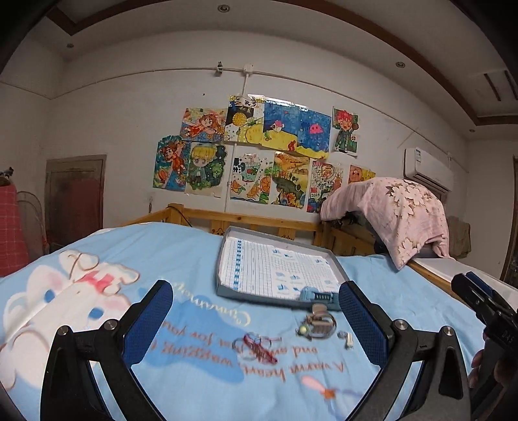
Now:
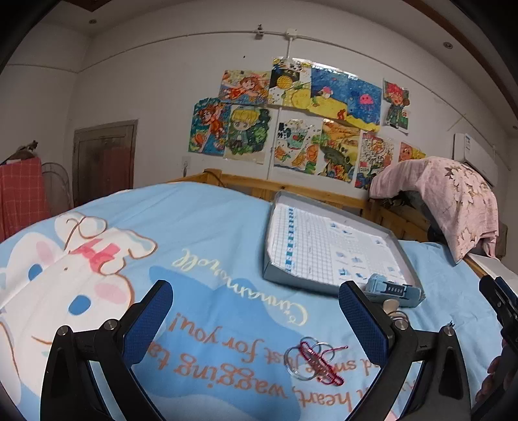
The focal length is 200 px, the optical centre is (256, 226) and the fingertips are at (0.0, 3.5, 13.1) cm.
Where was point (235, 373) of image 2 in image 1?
[198, 351]
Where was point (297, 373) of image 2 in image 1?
[242, 355]
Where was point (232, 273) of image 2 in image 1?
[194, 292]
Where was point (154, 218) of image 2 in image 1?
[134, 254]
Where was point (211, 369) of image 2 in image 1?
[183, 349]
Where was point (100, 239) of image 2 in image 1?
[98, 271]
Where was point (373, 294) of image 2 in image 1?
[304, 301]
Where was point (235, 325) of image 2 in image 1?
[198, 325]
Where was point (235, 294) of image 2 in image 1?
[196, 306]
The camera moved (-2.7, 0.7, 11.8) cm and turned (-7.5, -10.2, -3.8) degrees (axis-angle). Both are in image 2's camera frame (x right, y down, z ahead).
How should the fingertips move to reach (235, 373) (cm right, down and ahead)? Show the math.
Same point in image 1: (198, 351)
Lens distortion: significant, but it mostly cancels in the depth
With the camera's turn undone = (198, 351) rotated by (7.5, 10.2, 3.8) degrees = (231, 311)
Shift in y = 311 − 373 = -62 px
Pixels from centre = 311 − 226 = 85 px
Depth = (focal length × move down − pixels from centre × move ahead) / shift = (200 × 0.7 − 85 × 11.8) / (-62) = (140 − 1003) / (-62) = -863 / (-62) = 13.9 cm
Right of the camera ≈ -1.8 cm
Down from the camera ≈ 12.8 cm
Offset = (right, down, depth) − fingertips = (-1.8, 12.8, 13.9) − (0.0, 3.5, 13.1) = (-1.8, 9.3, 0.8) cm
If I closed now, would that point be between the fingertips? no
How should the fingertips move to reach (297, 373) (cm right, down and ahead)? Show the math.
Same point in image 1: (242, 355)
Lens distortion: too large to triangulate
Depth ≈ 15.8 cm
Right of the camera ≈ 4.2 cm
Down from the camera ≈ 14.9 cm
Offset = (right, down, depth) − fingertips = (4.2, 14.9, 15.8) − (0.0, 3.5, 13.1) = (4.2, 11.4, 2.7) cm
If I closed now, would that point be between the fingertips? no
